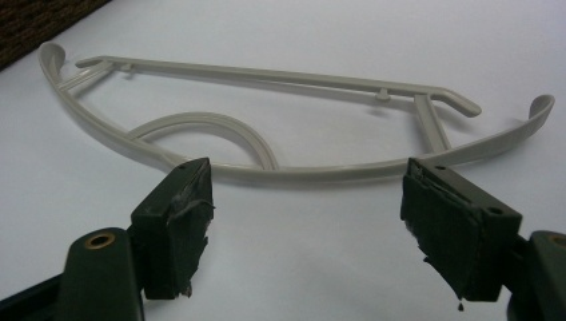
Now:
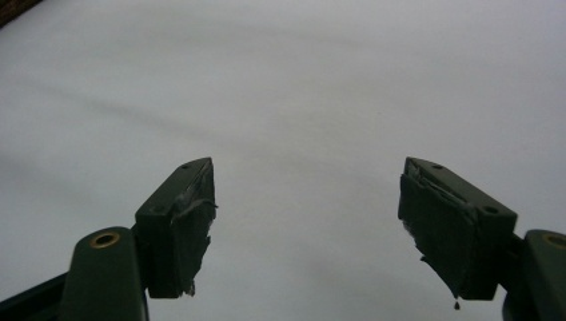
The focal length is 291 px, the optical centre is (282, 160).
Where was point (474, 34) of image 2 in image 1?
[546, 60]
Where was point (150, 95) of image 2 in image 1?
[208, 98]
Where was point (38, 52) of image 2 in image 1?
[105, 49]
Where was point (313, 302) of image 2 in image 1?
out of view
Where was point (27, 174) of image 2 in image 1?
[92, 164]
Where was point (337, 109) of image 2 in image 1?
[395, 128]
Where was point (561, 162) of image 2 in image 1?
out of view
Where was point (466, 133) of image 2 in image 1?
[535, 165]
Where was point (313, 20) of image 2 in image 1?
[371, 35]
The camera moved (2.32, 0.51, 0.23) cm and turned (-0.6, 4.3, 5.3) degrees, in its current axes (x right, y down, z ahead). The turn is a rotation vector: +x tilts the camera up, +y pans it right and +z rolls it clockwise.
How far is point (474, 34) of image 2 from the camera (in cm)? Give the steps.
Same point in image 1: (546, 60)
Lens distortion: small
With the camera's turn undone = (546, 60) rotated by (0.6, -4.3, -5.3) degrees = (500, 41)
Shift in x = 500 - 474 = 26 px
Pixels from centre = 500 - 282 = 218 px
Depth = (focal length × move right - pixels from centre × move ahead) / shift = (291 × 2.32 - 218 × 0.23) / 26 = (675.12 - 50.14) / 26 = 624.98 / 26 = 24.0 cm
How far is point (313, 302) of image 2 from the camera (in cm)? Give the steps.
Same point in image 1: out of view, so can't triangulate
Depth ≈ 14.2 cm
